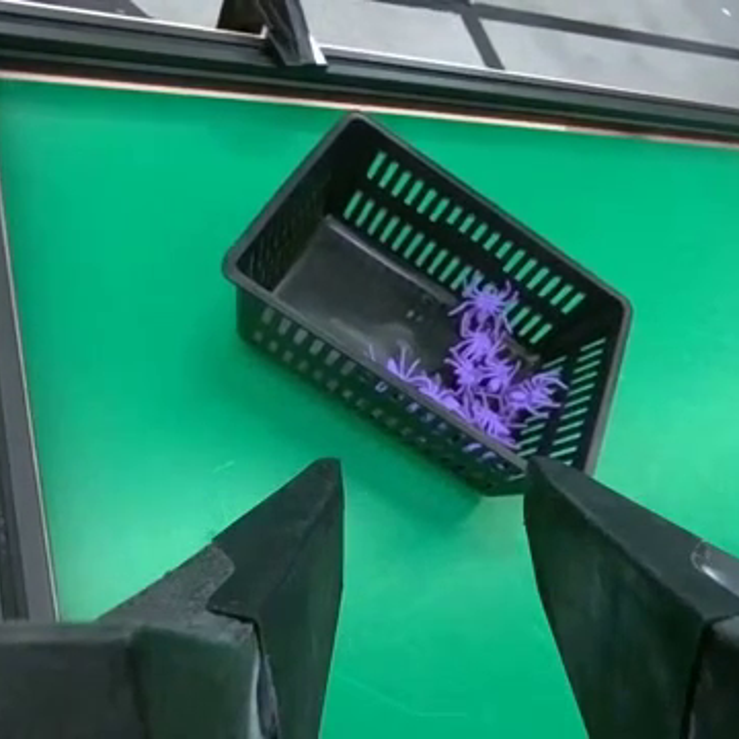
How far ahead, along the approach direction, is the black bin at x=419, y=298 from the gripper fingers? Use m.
0.21 meters
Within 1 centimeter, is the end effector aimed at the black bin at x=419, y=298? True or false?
false
